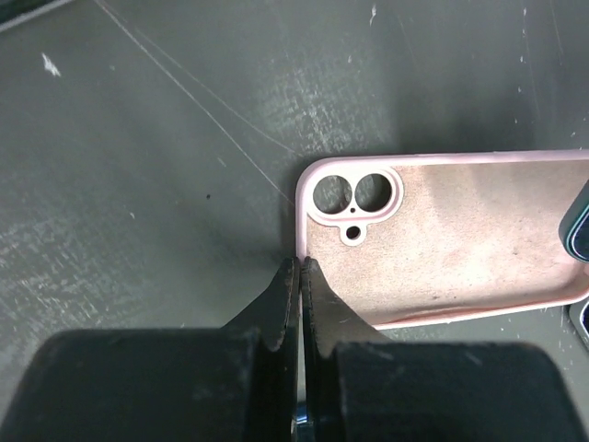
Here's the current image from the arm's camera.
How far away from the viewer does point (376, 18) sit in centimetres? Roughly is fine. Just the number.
14
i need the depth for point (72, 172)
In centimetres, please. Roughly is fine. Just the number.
12
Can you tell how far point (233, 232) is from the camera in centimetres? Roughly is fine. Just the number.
14
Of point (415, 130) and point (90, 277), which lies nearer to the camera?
point (90, 277)
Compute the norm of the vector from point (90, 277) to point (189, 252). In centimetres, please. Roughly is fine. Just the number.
4
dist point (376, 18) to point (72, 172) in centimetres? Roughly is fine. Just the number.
12
